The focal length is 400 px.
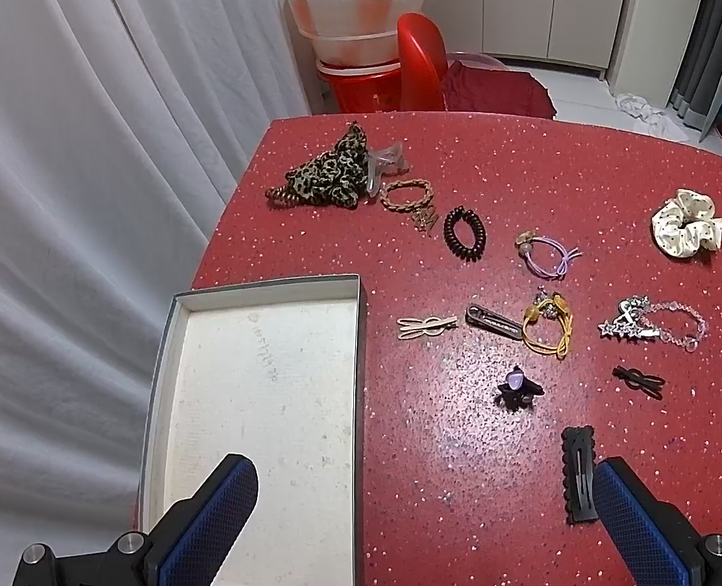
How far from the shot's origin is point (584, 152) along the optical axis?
445mm

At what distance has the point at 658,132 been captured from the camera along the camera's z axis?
120.2cm

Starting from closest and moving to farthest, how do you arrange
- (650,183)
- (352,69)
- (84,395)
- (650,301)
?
(650,301) < (650,183) < (84,395) < (352,69)

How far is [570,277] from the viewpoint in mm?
354

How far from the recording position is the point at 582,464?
0.260m

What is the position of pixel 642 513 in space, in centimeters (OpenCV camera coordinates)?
(6.4, 5.0, 6.5)

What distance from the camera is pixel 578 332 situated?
324 mm

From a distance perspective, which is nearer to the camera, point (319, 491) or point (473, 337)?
point (319, 491)

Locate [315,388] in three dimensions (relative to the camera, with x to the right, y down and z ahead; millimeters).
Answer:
(-41, 83, 345)

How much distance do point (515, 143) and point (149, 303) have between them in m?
0.601

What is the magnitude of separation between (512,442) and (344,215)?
0.973 ft

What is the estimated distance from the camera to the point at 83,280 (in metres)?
0.472

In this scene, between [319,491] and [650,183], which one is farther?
[650,183]

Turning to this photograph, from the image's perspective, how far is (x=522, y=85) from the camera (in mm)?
933

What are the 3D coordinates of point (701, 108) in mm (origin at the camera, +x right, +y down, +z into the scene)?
(1345, -844, 1086)

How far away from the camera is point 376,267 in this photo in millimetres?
403

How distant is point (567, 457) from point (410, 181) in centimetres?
33.4

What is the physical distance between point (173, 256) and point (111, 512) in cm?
45.9

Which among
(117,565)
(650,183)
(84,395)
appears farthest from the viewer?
(84,395)

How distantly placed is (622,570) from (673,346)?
0.215 m

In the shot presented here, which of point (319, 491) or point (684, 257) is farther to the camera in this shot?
point (684, 257)

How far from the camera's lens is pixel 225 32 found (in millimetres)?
690

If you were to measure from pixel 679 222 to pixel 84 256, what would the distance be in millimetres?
750
